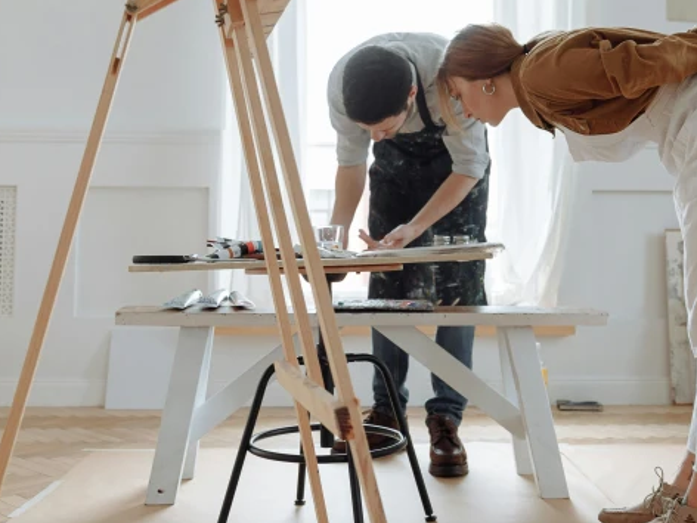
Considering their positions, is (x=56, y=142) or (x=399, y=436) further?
(x=56, y=142)

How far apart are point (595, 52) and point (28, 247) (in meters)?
2.68

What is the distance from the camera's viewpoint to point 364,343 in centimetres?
366

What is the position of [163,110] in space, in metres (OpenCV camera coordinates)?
(-0.70, -0.57, 3.73)

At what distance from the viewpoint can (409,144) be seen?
8.51 ft

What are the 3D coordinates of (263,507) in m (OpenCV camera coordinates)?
(-0.18, 0.53, 2.14)

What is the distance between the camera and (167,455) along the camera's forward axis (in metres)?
2.18

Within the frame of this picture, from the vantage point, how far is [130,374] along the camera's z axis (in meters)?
3.62

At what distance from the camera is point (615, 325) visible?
3689 mm

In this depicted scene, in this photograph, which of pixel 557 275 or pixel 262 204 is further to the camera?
pixel 557 275

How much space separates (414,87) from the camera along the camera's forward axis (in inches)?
86.3

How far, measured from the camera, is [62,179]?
3.70 metres

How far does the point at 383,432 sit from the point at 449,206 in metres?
0.69

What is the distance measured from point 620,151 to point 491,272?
6.30 feet

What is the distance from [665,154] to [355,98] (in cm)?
65

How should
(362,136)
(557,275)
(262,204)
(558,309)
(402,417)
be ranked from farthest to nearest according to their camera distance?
1. (557,275)
2. (362,136)
3. (558,309)
4. (402,417)
5. (262,204)

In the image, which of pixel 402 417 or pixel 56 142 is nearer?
pixel 402 417

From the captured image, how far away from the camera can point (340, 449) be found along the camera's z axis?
212 centimetres

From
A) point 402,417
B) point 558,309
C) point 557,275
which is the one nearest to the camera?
point 402,417

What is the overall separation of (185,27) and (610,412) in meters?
2.15

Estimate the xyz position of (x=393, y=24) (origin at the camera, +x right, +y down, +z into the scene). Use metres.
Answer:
(0.18, -0.96, 3.89)

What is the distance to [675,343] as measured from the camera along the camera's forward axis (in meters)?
3.63

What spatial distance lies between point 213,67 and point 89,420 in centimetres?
137
